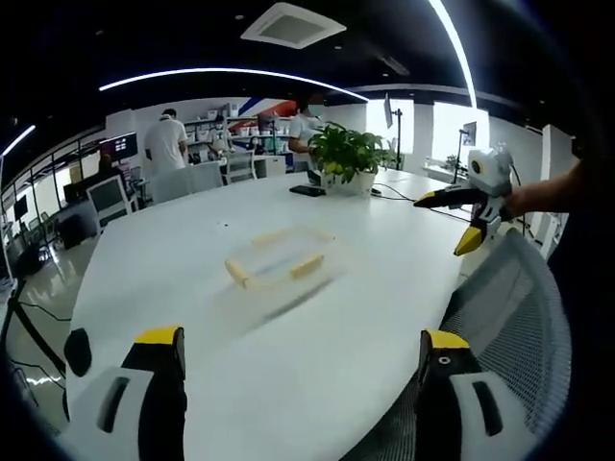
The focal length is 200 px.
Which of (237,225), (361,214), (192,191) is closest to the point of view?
(237,225)

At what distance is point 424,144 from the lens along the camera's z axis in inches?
170.41

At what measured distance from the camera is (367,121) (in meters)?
5.375

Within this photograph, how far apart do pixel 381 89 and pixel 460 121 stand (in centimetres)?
254.9

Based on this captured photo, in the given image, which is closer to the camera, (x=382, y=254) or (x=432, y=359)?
(x=432, y=359)

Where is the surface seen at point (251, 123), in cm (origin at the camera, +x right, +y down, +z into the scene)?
(-156.6, -338.4, 519.8)

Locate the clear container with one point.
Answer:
(280,257)

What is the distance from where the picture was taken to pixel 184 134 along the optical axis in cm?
201.8

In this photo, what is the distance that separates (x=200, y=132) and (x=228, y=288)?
6.170 m

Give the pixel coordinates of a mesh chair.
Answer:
(500, 318)

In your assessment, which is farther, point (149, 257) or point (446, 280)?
point (149, 257)

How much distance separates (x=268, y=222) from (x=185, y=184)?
2.464ft

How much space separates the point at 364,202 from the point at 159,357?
0.823 metres

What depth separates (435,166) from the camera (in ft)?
9.881

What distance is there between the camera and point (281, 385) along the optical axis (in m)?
0.188

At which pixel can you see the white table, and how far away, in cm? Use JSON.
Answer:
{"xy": [192, 250], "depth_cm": 45.6}

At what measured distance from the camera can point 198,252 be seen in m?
0.449

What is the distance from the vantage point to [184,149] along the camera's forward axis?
2.157 m

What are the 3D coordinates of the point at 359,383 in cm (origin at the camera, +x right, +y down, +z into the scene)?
(6.5, 17.1, 18.6)

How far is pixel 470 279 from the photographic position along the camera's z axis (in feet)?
0.918
